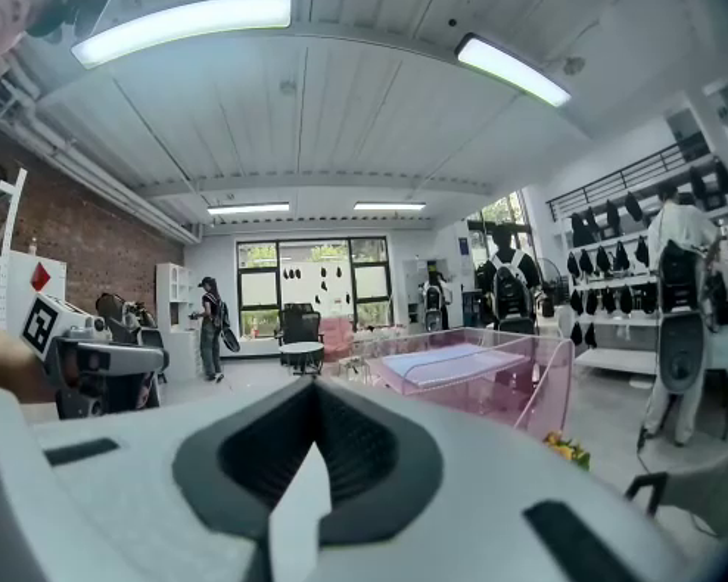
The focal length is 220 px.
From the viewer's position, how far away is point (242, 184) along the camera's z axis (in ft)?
7.886

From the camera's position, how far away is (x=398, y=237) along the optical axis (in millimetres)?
4857

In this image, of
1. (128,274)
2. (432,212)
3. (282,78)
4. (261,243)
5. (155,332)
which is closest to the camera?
(282,78)

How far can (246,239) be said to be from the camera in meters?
4.054

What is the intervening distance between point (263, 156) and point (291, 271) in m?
2.535

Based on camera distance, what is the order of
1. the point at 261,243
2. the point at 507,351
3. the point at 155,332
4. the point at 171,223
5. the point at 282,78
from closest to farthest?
the point at 507,351
the point at 282,78
the point at 155,332
the point at 171,223
the point at 261,243

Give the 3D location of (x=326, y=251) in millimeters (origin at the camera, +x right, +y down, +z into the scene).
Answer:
(-771, -825, 4518)

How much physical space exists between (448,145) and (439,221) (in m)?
2.674

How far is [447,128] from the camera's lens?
2.085m

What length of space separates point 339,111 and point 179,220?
3711mm

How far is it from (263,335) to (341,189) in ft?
10.626

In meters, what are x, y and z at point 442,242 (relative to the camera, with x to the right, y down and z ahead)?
(1.899, -1.127, 5.231)

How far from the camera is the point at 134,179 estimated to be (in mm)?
1716

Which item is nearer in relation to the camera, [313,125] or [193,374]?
[313,125]

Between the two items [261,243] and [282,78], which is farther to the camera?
[261,243]

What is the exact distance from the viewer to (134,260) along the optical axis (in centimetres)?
210.7

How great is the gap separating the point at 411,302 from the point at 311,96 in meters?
3.988

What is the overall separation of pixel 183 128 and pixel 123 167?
45.18 inches

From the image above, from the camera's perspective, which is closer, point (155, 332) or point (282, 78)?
point (282, 78)

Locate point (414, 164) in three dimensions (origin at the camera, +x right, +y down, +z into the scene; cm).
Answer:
(74.8, -170.9, 280.0)

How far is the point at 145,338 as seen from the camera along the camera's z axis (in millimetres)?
1377

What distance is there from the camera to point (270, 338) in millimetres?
4281

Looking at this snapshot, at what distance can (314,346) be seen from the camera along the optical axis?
2.514 meters
